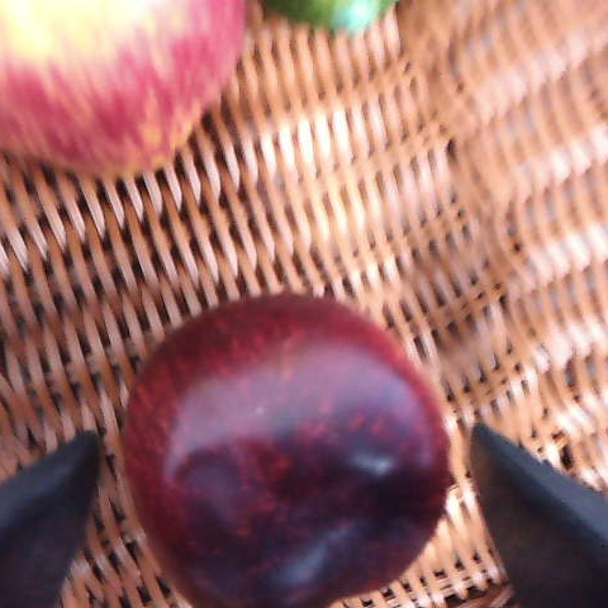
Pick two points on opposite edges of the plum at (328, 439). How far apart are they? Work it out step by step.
Actual span ≈ 5.7 cm
Edge pixels: (132, 493), (440, 409)
Span in the image = √((440 - 132)² + (493 - 409)²) = 319 px
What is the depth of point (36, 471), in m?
0.102
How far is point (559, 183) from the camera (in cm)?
13.4
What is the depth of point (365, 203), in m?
0.157
